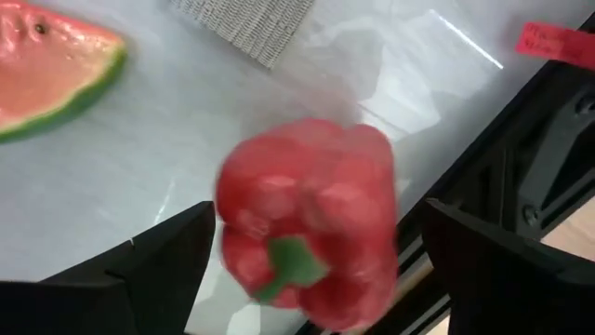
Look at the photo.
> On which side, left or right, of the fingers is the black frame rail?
right
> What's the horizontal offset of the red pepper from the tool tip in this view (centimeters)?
left by 0.7
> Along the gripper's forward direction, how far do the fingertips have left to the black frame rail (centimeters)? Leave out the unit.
3.9
